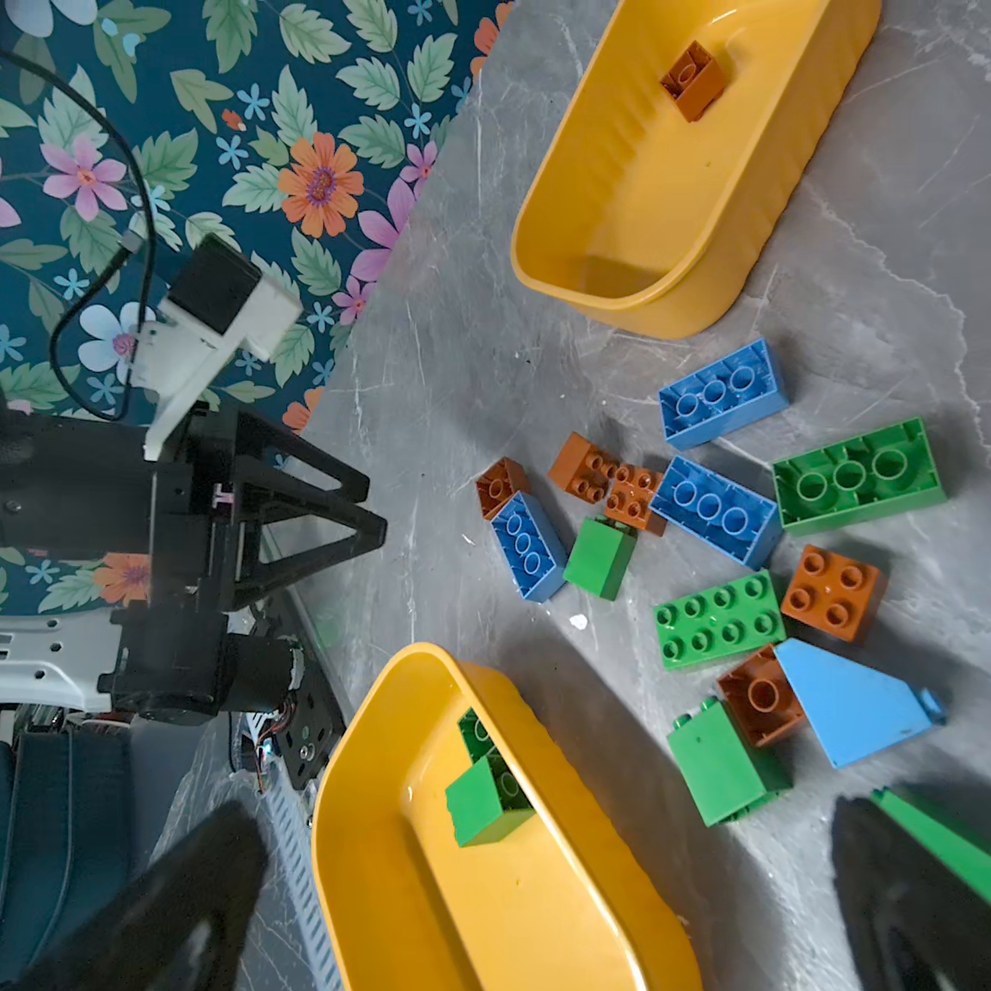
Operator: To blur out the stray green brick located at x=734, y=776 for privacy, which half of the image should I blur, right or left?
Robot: right
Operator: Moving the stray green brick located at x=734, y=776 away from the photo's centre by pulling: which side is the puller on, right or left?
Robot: right
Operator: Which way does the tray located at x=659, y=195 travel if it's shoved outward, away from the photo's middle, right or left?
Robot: right
